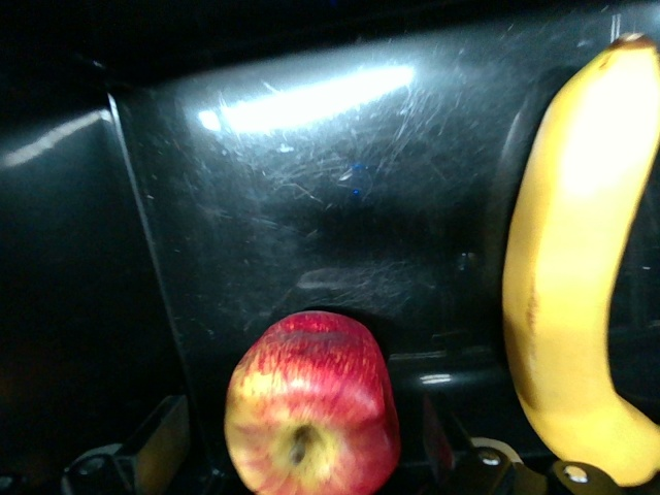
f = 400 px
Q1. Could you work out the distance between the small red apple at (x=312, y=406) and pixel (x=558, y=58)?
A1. 16.6 centimeters

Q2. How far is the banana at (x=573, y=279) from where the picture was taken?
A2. 14.6 centimeters

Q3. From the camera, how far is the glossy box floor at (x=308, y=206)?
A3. 18.5 centimeters

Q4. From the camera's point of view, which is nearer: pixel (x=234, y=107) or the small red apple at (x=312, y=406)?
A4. the small red apple at (x=312, y=406)

